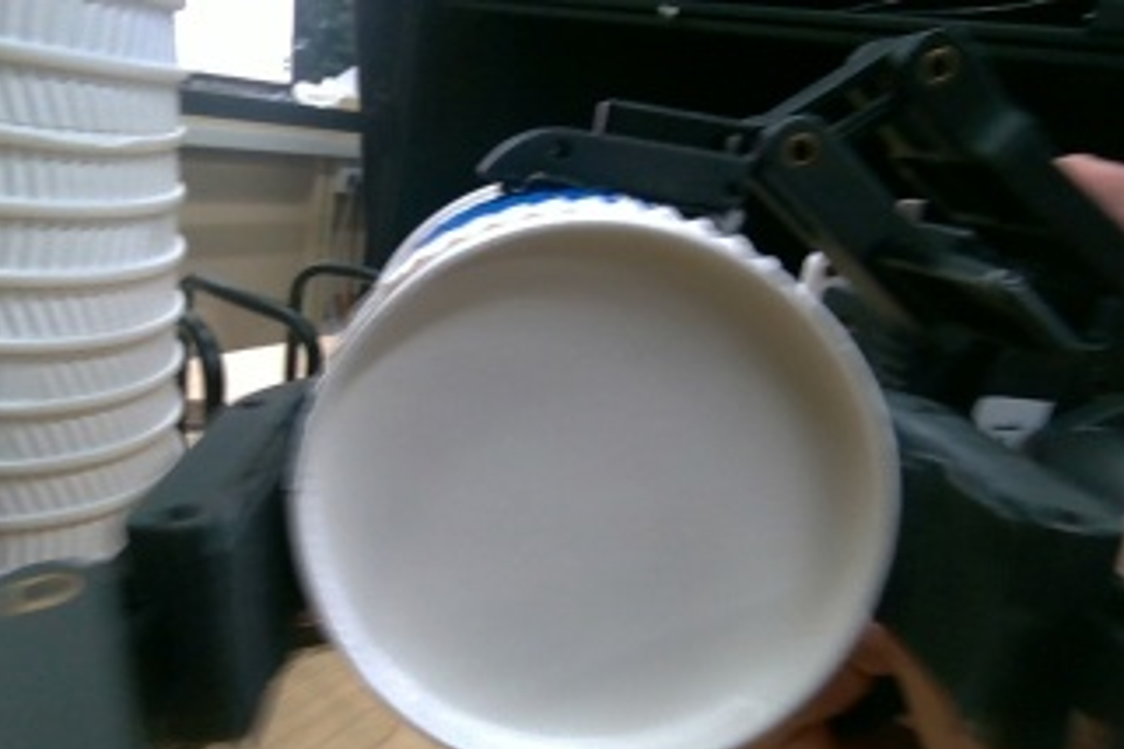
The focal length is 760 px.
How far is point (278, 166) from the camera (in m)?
1.768
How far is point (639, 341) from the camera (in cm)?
8.9
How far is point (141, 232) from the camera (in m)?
0.184
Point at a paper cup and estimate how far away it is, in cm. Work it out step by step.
Pixel: (597, 484)
Endpoints: (436, 733), (754, 256)
Span in the image = √((754 - 436)² + (733 - 256)²) = 573 px
True span ≈ 6.7 cm
Distance = focal length × true span / span in the image = 760 × 6.7 / 573 = 8.9 cm
